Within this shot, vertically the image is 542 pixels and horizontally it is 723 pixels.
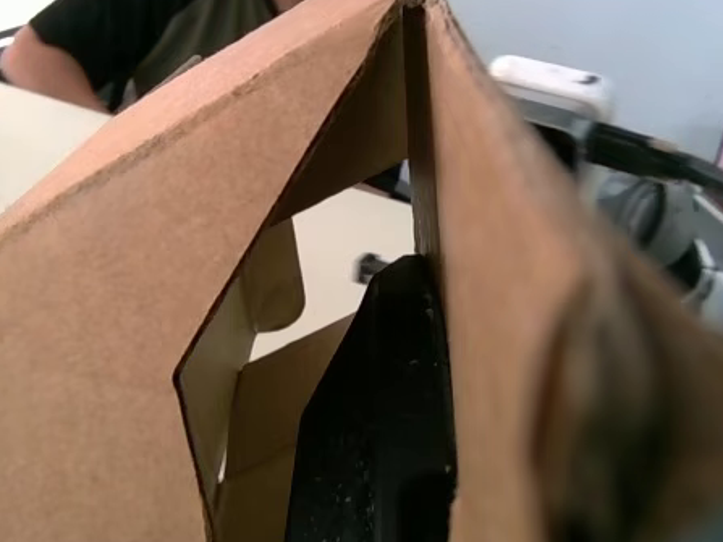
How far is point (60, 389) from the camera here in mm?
66

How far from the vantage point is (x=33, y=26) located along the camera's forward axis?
0.869m

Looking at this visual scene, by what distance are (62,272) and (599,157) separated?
19.5 centimetres

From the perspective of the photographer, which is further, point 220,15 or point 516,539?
point 220,15

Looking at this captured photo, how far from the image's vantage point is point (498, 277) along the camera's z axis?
0.192 feet

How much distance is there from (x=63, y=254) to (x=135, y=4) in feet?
2.966

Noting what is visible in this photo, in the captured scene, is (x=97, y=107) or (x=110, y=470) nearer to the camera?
(x=110, y=470)

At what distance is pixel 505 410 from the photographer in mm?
55

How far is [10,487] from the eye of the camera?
7.0cm

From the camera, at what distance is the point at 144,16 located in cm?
84.9

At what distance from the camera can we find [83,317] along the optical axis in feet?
0.208

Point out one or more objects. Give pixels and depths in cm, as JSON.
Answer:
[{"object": "dark shirt", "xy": [177, 16], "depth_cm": 85.3}]

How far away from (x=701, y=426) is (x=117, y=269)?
5.2cm

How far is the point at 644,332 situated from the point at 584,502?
0.045 feet

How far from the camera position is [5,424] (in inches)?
2.69

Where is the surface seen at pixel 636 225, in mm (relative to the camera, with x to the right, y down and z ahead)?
(149, -25, 342)

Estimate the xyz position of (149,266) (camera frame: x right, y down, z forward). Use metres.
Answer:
(-0.020, -0.001, 0.061)

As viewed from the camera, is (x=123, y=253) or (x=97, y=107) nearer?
(x=123, y=253)
